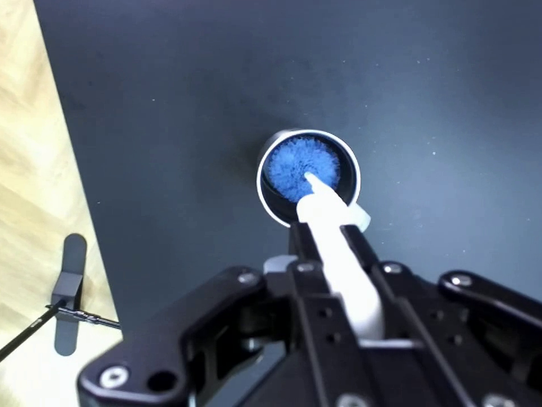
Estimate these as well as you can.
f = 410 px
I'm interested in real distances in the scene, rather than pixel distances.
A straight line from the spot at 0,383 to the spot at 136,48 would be 1430mm long.
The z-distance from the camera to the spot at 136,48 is 544mm.
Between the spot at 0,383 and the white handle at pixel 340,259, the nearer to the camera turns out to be the white handle at pixel 340,259.
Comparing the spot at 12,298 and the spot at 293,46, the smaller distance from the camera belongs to the spot at 293,46.
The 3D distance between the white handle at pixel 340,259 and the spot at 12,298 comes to 1537mm.
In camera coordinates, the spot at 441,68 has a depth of 548mm.
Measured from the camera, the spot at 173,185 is 573mm away.
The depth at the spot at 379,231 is 584mm.
